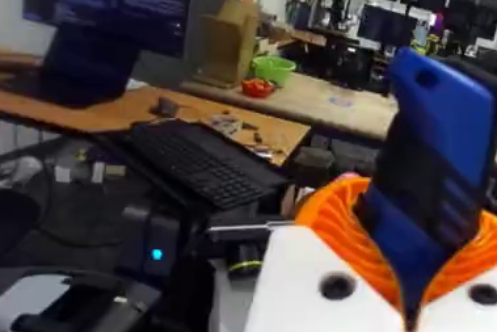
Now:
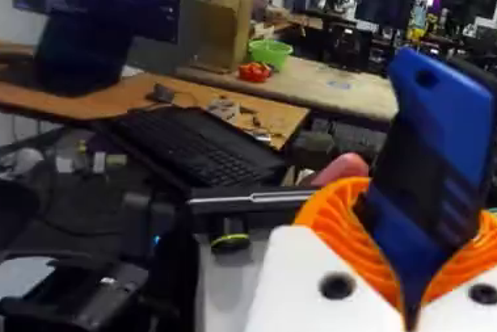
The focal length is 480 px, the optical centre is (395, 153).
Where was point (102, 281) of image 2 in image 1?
[115, 300]
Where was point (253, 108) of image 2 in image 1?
[255, 124]
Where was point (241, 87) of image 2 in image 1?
[244, 102]
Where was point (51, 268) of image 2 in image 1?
[66, 286]
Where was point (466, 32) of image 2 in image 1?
[466, 52]
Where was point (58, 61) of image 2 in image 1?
[64, 72]
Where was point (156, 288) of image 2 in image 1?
[169, 310]
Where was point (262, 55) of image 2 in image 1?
[266, 71]
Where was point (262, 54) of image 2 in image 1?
[266, 70]
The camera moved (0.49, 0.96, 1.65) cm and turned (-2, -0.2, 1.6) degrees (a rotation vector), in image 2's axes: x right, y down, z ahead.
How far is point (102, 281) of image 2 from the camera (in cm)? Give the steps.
Same point in image 1: (115, 300)
Lens distortion: small
With the camera's turn undone = (115, 300) rotated by (2, 0.2, -1.6) degrees = (124, 289)
Shift in x = 124 - 102 = 22 px
Pixels from centre = 124 - 395 = -271 px
Depth = (focal length × move right - pixels from centre × move ahead) / shift = (480 × 0.49 - (-271) × 1.65) / 22 = (235.2 - (-447.15)) / 22 = 682.35 / 22 = 31.0 cm
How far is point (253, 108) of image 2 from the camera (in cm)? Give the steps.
Same point in image 1: (255, 124)
Lens distortion: small
With the camera's turn undone = (255, 124) rotated by (2, 0.2, -1.6) degrees = (255, 111)
Shift in y = 111 - 108 = 3 px, too small to triangulate
Estimated depth ≈ 180.7 cm
